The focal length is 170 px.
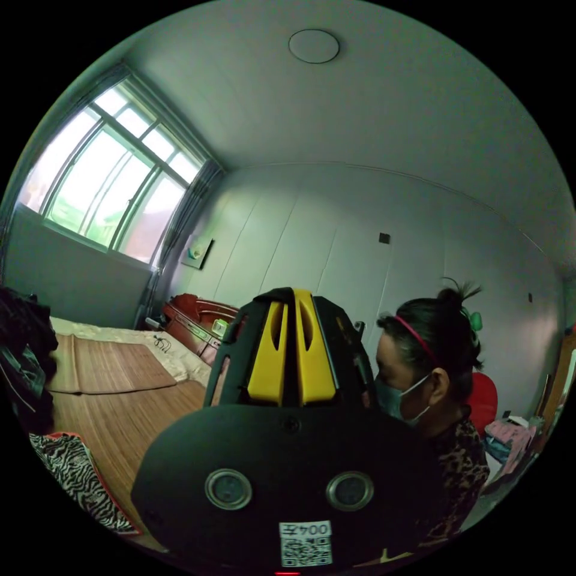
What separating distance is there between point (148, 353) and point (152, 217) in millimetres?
1990

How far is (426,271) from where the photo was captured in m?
1.384

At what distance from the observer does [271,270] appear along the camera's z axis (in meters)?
1.890

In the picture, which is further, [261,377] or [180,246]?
[180,246]

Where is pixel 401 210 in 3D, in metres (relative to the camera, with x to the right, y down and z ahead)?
(1.273, -0.958, 1.580)

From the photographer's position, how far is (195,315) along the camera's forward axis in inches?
78.84

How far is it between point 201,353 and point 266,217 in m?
1.862

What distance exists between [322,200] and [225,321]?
189.0cm

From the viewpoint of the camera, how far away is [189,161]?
2.025 m

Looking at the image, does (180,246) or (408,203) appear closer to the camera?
(408,203)

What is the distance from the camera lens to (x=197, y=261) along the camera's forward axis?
2267 mm

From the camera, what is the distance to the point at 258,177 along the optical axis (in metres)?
2.342

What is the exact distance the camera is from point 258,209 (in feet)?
7.102

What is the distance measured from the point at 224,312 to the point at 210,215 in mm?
1698

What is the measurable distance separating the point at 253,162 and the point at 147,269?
8.160ft

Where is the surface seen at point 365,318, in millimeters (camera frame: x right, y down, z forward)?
(690, 232, 1487)

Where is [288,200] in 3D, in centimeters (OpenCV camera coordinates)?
(-4.3, -123.8, 206.0)

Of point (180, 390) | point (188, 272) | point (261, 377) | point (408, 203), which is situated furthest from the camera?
point (188, 272)

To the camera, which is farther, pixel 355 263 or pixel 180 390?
pixel 355 263

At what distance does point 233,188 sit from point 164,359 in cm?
269.4

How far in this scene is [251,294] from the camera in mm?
1889

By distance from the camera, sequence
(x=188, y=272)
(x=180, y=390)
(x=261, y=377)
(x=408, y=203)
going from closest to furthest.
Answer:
(x=261, y=377) < (x=180, y=390) < (x=408, y=203) < (x=188, y=272)

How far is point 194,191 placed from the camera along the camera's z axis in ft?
7.343
